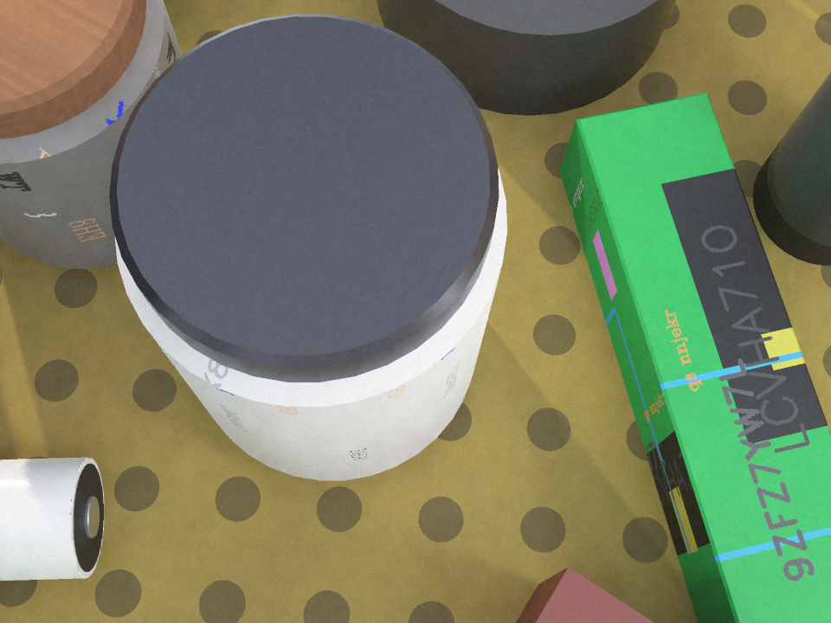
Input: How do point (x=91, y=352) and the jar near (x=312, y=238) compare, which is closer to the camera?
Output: The jar near (x=312, y=238)
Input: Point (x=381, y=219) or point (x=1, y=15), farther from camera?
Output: Point (x=1, y=15)
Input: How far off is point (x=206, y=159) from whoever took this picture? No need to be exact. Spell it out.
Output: Nine inches
